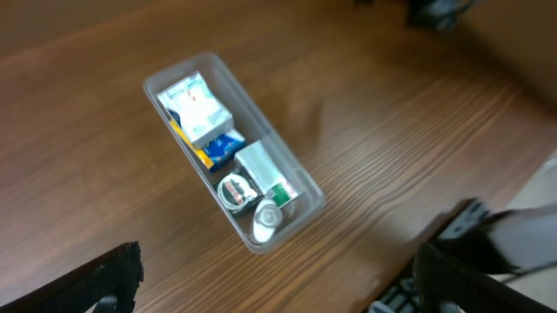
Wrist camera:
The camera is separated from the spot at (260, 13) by 65cm.
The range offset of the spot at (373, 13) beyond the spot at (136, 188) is 24cm.
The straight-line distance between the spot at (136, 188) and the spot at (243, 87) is 27cm.
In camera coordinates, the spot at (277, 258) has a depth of 46cm.
